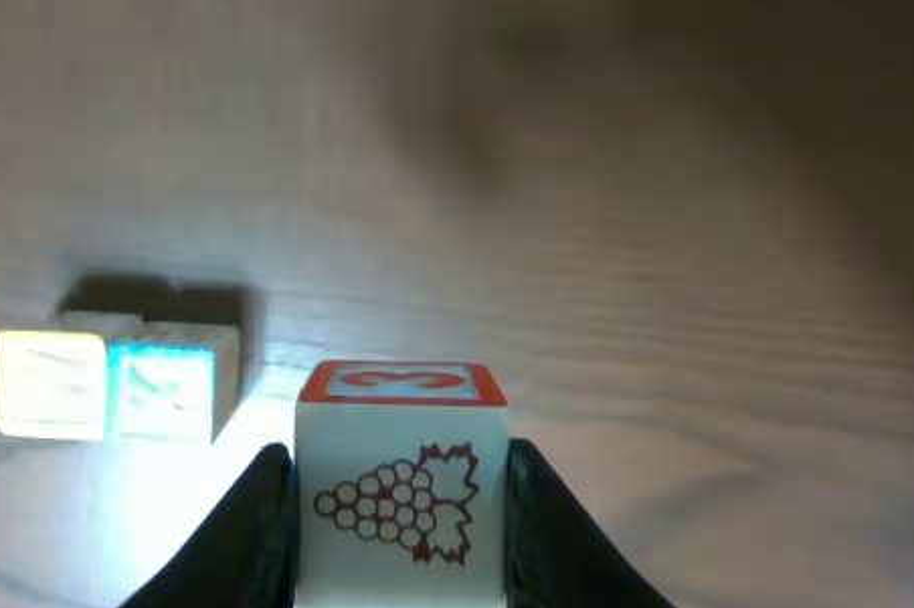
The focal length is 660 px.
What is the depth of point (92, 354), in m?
0.181
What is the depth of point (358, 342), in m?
0.211
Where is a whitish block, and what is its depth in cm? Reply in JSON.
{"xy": [401, 423], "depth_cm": 8.7}
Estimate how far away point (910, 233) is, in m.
0.205
